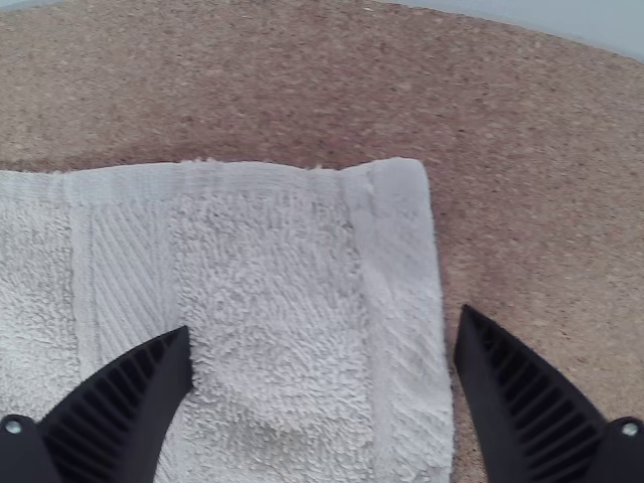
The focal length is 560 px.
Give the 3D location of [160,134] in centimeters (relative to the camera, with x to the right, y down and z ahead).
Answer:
(-4.0, -2.8, 12.4)

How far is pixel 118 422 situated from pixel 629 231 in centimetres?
12.8

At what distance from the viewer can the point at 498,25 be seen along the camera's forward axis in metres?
0.127

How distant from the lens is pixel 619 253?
0.412ft

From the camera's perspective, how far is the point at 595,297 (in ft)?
0.410

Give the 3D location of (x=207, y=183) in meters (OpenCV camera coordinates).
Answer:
(-0.028, -0.016, 0.123)

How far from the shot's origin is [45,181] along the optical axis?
0.123 meters

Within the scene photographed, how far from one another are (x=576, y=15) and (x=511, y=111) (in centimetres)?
4.2

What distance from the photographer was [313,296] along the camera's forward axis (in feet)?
0.404

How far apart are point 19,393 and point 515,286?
13.0 centimetres

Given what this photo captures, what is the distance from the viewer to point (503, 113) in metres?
0.126

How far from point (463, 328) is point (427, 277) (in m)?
0.014

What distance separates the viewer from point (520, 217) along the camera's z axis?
125 mm

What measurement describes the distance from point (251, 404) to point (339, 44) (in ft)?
0.285

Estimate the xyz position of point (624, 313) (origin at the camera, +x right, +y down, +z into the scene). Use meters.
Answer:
(0.077, 0.016, 0.125)

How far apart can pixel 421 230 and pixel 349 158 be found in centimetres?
2.3

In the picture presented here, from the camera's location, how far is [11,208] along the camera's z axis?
0.122 meters

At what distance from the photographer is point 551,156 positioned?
12.6cm
